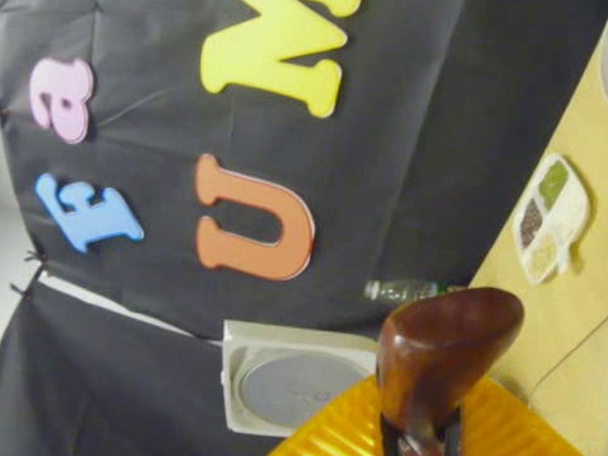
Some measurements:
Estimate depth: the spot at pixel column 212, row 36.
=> Maybe 69.2 cm.
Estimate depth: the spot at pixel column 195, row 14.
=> Maybe 67.1 cm.
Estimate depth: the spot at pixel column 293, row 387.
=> Maybe 53.6 cm.
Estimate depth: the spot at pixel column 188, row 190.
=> Maybe 90.3 cm.
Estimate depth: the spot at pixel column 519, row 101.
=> Maybe 57.6 cm.
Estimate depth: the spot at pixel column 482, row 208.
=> Maybe 72.4 cm.
